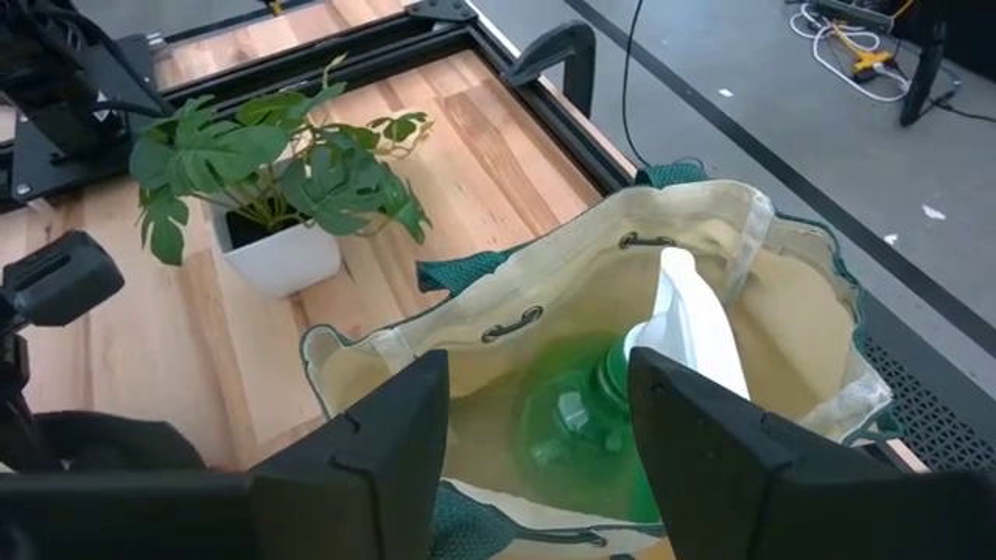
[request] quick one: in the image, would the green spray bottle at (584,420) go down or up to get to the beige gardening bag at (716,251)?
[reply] up
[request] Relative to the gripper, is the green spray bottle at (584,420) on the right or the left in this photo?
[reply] right
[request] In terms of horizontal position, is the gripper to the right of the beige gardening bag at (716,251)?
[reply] no
